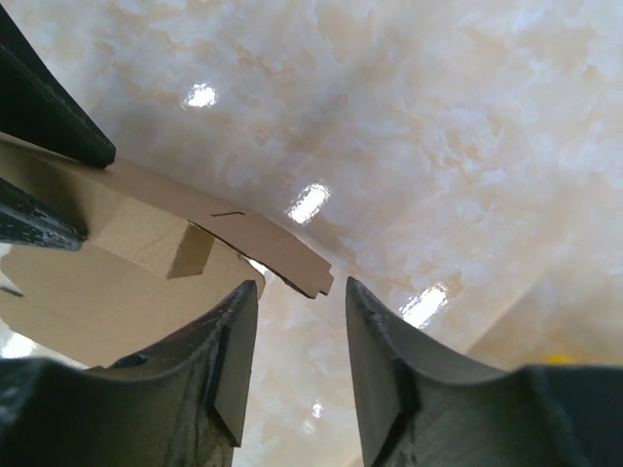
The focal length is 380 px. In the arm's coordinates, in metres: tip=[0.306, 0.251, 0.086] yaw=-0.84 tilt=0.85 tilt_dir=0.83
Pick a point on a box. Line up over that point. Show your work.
Box: pixel (167, 248)
Going straight down, the gripper lands at: (302, 287)
Gap right in the picture ≈ -0.049 m
Gap up in the picture ≈ 0.016 m
Picture right, in the arm's axes = (cos(yaw), sin(yaw)) = (cos(-0.84), sin(-0.84)) = (0.667, -0.745)
Picture up, in the arm's axes = (-sin(yaw), cos(yaw)) = (0.745, 0.667)
Move = gap right × picture right + gap up × picture up = -0.049 × (0.667, -0.745) + 0.016 × (0.745, 0.667) = (-0.021, 0.047) m
Target = tip + move = (0.306, 0.251) + (-0.021, 0.047) = (0.285, 0.298) m
Distance to move = √((-0.021)² + 0.047²) = 0.051 m
Lined up before the move (within 0.02 m)? 0.051 ≥ 0.02, so no
